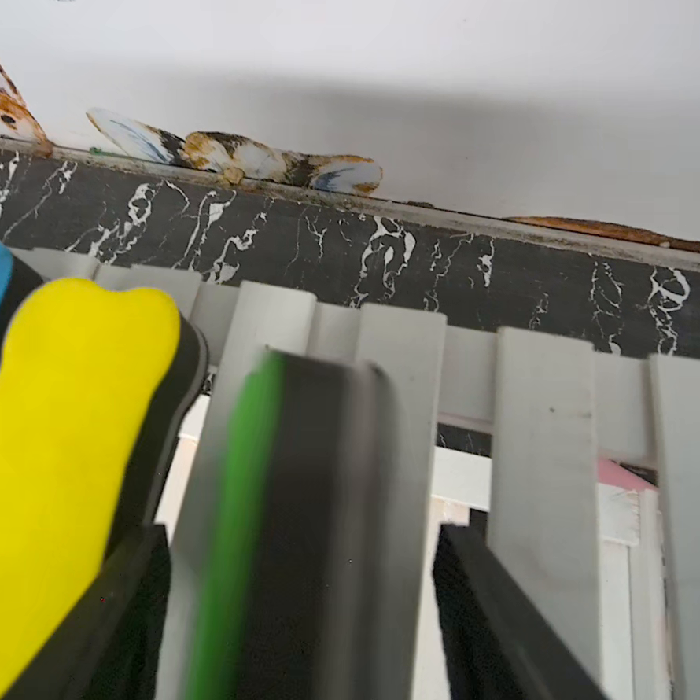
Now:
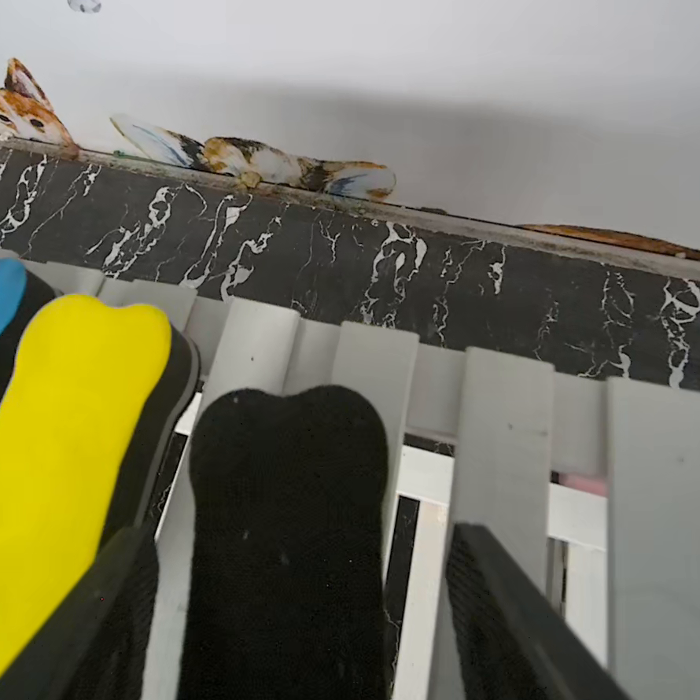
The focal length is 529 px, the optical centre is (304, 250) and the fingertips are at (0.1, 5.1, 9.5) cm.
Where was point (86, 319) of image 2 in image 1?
[82, 304]
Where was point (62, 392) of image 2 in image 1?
[57, 386]
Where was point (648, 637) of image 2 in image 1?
out of view
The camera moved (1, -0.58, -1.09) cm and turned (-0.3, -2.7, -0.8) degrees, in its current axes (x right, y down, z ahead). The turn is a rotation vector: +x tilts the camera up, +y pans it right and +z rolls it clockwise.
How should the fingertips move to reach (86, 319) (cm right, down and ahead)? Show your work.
Match in image 1: (82, 304)
Lens distortion: small
Corrected for the turn = (82, 304) rotated by (0.3, 2.7, 0.8) degrees = (110, 297)
Shift in x = 110 - 86 = 24 px
Pixels from centre = 110 - 304 = -194 px
Depth = (focal length · move right - pixels from centre · move ahead) / shift = (529 · 1 - (-194) · (-1.09)) / 24 = (529 - 211.46) / 24 = 317.54 / 24 = 13.2 cm
Right of the camera = (x - centre x) · depth / focal length = (86 - 304) · 13.2 / 529 = -5.4 cm
Down from the camera = (y - centre y) · depth / focal length = (319 - 250) · 13.2 / 529 = 1.7 cm
From the fingertips = (right, down, depth) - fingertips = (-5.4, 1.7, 13.2) - (0.1, 5.1, 9.5) = (-5.5, -3.4, 3.7) cm
Between the fingers? no
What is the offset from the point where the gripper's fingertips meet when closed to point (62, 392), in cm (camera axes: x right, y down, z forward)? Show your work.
Match in image 1: (57, 386)
Lens distortion: small
Corrected for the turn = (57, 386) rotated by (0.3, 2.7, 0.8) degrees = (85, 377)
Shift in x = 85 - 62 = 23 px
Pixels from centre = 85 - 304 = -219 px
Depth = (focal length · move right - pixels from centre · move ahead) / shift = (529 · 1 - (-219) · (-1.09)) / 23 = (529 - 238.71) / 23 = 290.29 / 23 = 12.6 cm
Right of the camera ≈ -5.7 cm
Down from the camera ≈ 3.1 cm
From the fingertips = (right, down, depth) - fingertips = (-5.7, 3.1, 12.6) - (0.1, 5.1, 9.5) = (-5.8, -2.0, 3.1) cm
Between the fingers? no
